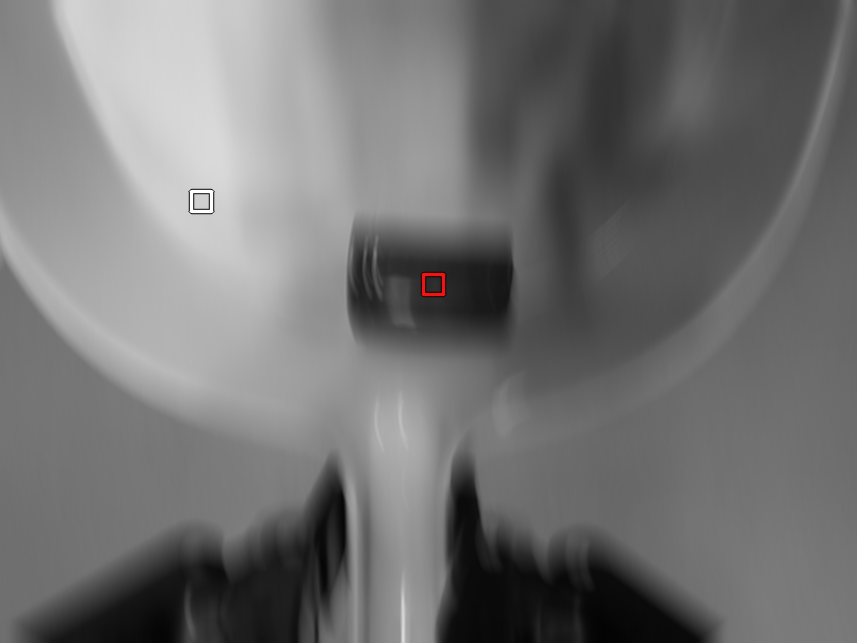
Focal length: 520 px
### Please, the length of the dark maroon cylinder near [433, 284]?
Around 2.0 inches.

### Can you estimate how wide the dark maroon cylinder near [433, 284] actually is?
Around 1.2 inches.

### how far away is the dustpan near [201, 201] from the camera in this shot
Around 6.8 inches.

